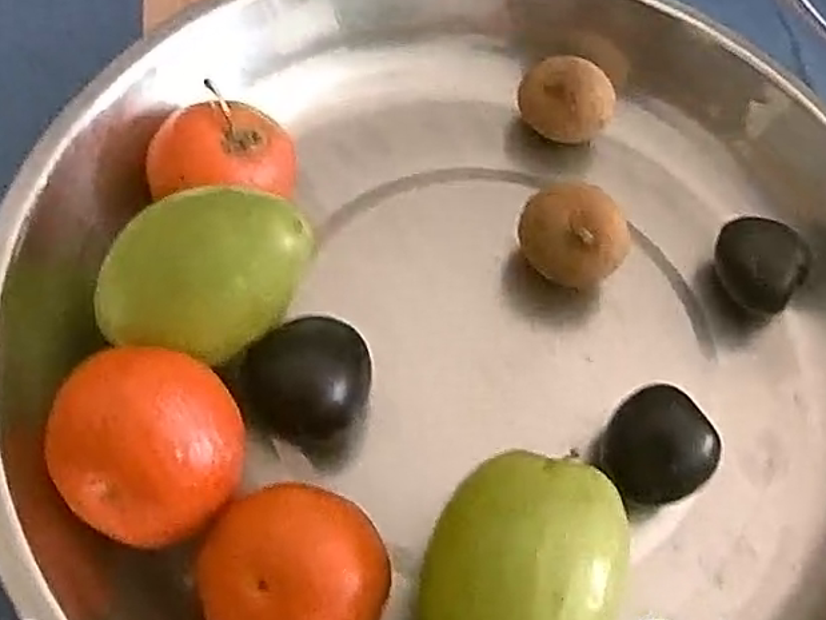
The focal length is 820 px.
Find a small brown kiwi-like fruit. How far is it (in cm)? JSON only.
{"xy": [574, 234], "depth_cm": 17.6}
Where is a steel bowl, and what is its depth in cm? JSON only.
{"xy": [811, 572], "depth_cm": 16.2}
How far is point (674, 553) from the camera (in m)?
0.168
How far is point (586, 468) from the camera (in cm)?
14.5
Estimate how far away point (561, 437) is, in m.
0.180
